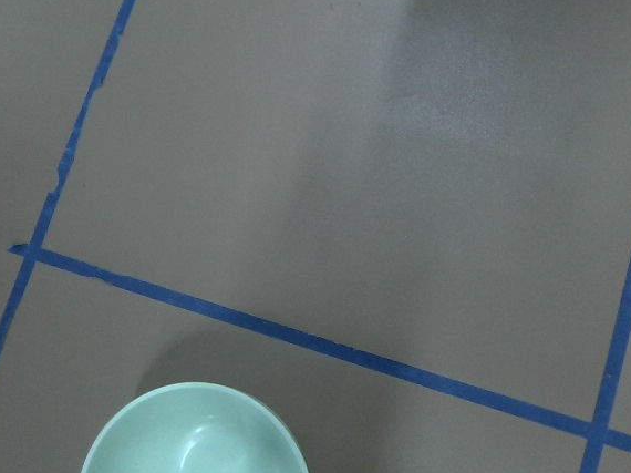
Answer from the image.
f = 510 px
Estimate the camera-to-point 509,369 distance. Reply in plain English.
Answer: The camera is 32.1 centimetres from point 509,369.
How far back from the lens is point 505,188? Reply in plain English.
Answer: That's 33.6 centimetres.
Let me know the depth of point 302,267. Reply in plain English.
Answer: The camera is 34.6 centimetres from point 302,267.
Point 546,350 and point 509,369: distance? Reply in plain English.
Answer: The distance is about 2.6 centimetres.
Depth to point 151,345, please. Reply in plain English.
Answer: Somewhere near 35.2 centimetres.
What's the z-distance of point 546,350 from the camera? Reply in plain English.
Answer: Point 546,350 sits about 32.0 centimetres away.
